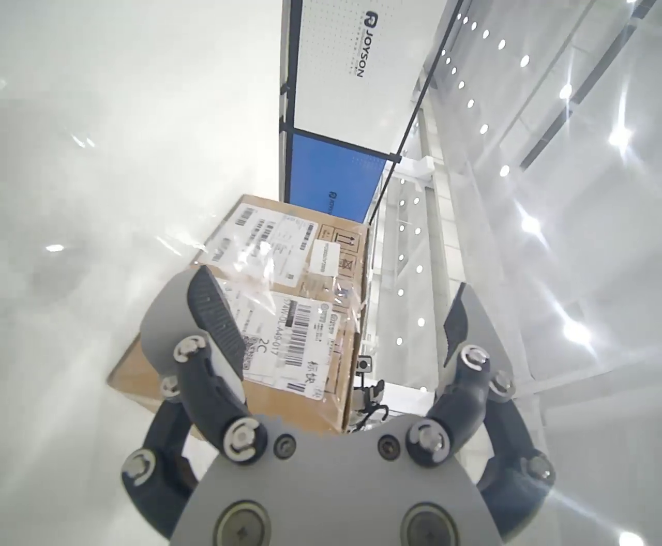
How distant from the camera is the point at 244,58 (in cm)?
22.1

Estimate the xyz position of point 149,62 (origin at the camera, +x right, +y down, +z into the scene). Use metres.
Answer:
(-0.106, -0.118, 0.127)

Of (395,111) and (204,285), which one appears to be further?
(395,111)

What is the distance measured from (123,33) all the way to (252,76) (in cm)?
16.5

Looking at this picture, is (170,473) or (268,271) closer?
(170,473)

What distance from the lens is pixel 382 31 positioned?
5.361 feet

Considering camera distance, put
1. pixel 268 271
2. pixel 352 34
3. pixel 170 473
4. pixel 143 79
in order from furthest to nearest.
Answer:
pixel 352 34 → pixel 268 271 → pixel 143 79 → pixel 170 473

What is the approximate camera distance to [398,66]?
1.79m

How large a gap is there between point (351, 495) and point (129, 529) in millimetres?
334

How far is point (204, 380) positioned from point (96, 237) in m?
0.12

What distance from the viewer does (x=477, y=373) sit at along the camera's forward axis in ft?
0.25

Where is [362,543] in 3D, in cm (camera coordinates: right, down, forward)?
(0.4, 5.0, 4.2)

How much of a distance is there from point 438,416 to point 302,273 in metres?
0.19

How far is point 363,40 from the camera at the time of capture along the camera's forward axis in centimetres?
169.3

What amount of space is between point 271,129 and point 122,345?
0.31 meters

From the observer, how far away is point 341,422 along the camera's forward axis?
6.69 inches

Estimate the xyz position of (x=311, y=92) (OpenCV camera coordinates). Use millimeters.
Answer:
(-225, -1512, 2023)

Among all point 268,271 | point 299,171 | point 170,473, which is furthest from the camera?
point 299,171

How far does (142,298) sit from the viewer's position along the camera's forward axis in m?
0.18

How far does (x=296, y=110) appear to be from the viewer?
2.15 m

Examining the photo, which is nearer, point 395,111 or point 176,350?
point 176,350

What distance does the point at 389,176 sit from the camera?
8.161 ft

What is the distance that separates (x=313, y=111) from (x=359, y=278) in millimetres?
2364
